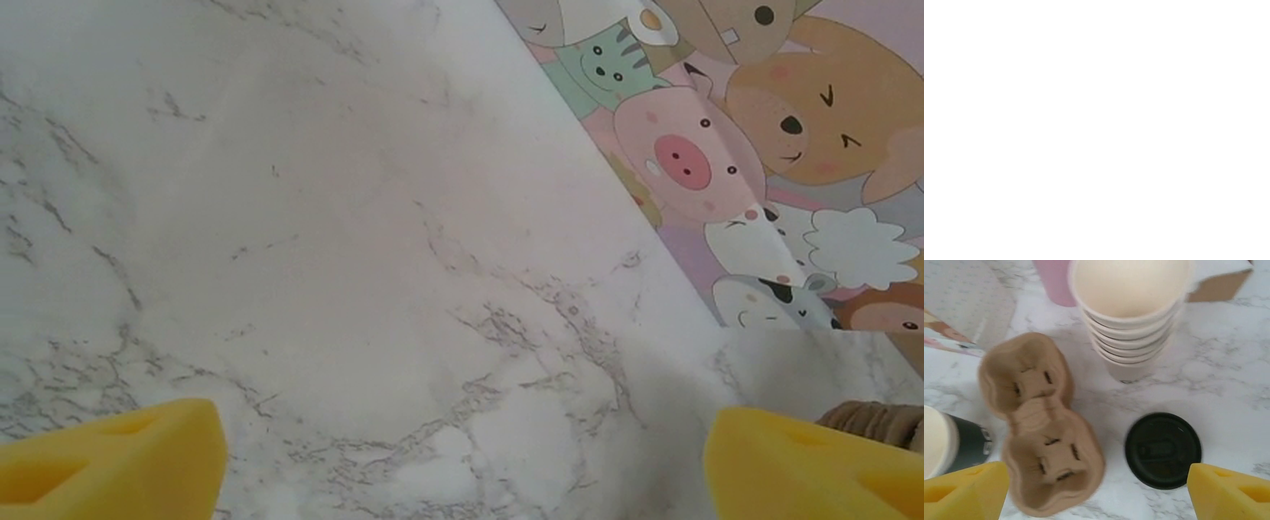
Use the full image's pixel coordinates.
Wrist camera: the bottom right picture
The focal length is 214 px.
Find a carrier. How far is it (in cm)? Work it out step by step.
Location: (1040, 425)
Edge pixels: (1004, 341), (1068, 507)
Apparent size = sqrt((1068 - 1004)**2 + (507 - 341)**2) = 178 px
Actual size ~ 21.3 cm
Depth = focal length * actual size / apparent size = 214 * 21.3 / 178 = 25.6 cm
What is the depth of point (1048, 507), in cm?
21.9
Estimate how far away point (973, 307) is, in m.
0.294
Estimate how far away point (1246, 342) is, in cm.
32.4
